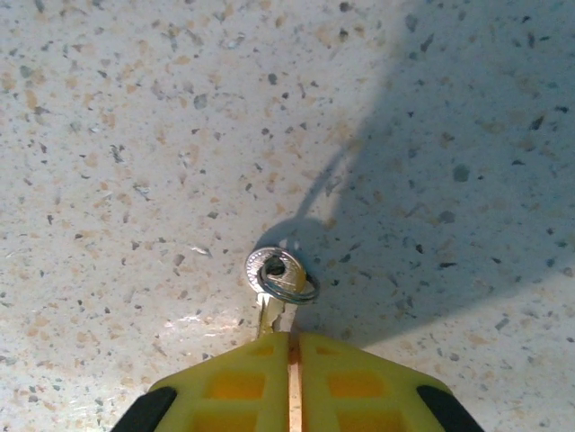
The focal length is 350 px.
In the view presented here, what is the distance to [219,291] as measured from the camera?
9.3 cm

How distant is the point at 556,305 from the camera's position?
0.082 m

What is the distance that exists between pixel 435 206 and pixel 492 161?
0.050 feet

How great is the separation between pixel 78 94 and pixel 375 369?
94 millimetres

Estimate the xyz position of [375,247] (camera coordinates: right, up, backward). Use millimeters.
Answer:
(21, -7, -85)

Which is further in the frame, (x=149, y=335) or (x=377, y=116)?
(x=149, y=335)

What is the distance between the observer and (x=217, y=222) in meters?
0.089

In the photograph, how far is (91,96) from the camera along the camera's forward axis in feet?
0.281

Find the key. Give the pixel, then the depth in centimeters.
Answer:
(270, 273), 8.9 centimeters

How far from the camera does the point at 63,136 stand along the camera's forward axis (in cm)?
8.9

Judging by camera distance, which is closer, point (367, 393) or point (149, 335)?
point (367, 393)

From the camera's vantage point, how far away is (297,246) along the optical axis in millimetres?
87

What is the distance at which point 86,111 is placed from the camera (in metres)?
0.087

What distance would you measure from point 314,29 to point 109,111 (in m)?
0.053

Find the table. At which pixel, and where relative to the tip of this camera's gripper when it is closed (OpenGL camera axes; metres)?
[127,126], offset (-0.041, 0.058, 0.007)

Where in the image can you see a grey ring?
(289, 290)

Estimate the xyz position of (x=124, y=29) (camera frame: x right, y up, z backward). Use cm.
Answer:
(-3.8, 4.4, -8.1)

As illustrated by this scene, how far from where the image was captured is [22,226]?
97 millimetres
